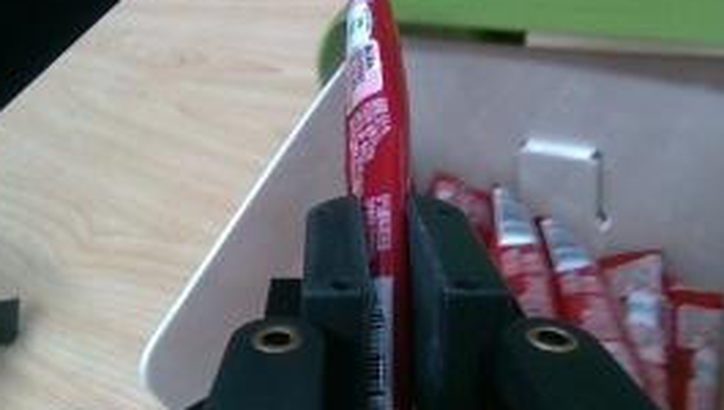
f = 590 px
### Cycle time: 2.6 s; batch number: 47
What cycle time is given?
The cycle time given is 2.6 s.

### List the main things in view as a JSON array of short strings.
["black gripper", "red packets", "white container", "green object", "light wood surface"]

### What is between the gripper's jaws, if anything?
A red packet with pale printing

### Given the red sachet at (x=375, y=99) and the spot at pixel (x=392, y=274), return the one closer to the camera.
the spot at pixel (x=392, y=274)

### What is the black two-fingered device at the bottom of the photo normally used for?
It is used to grasp and hold objects so they can be picked up and moved.

